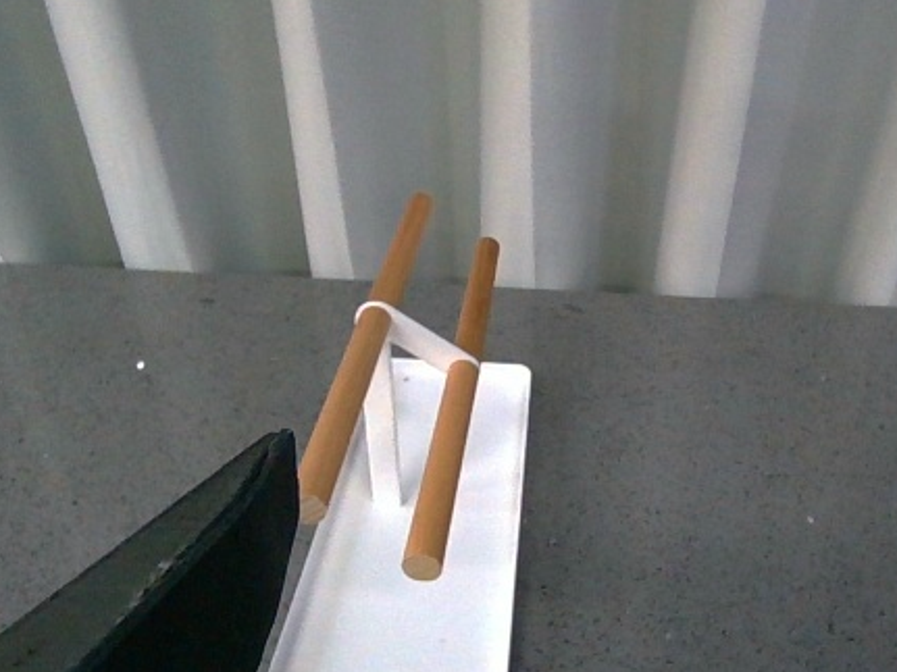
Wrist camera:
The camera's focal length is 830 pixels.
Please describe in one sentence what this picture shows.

Two wooden rods are held at an angle by a white support on a flat white base, which rests on a speckled grey surface in front of a pale, ridged backdrop, with a dark gripper part visible at the lower left.

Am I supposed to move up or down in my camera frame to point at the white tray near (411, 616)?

down

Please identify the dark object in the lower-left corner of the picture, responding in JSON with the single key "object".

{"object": "gripper finger"}

